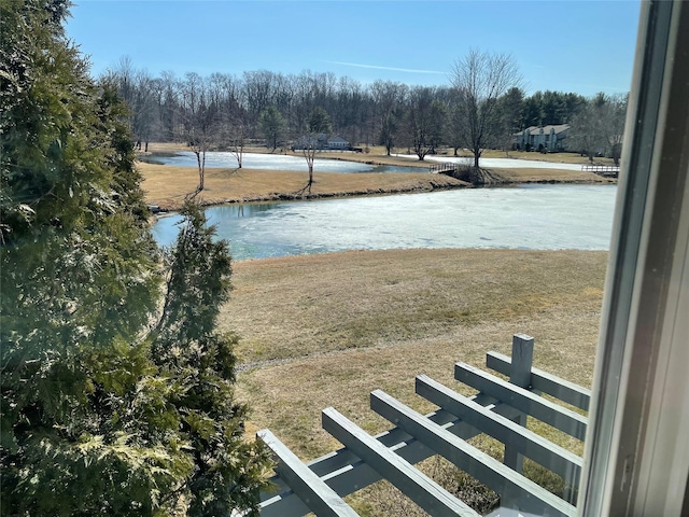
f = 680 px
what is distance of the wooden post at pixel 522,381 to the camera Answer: The camera is separated from the wooden post at pixel 522,381 by 14.5 ft.
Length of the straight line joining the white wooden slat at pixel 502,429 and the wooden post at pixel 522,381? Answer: Between the white wooden slat at pixel 502,429 and the wooden post at pixel 522,381, the distance is 1.9 ft.
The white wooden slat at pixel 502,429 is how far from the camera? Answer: The white wooden slat at pixel 502,429 sits 12.9 ft from the camera.
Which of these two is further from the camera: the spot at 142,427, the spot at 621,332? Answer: Of the spot at 142,427 and the spot at 621,332, the more remote from the camera is the spot at 142,427.
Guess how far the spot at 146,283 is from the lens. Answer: The spot at 146,283 is at a depth of 9.3 ft.
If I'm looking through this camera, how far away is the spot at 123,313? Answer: From the viewpoint of this photo, the spot at 123,313 is 9.1 ft away.
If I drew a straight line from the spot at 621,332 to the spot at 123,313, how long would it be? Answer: The spot at 621,332 and the spot at 123,313 are 6.4 ft apart.
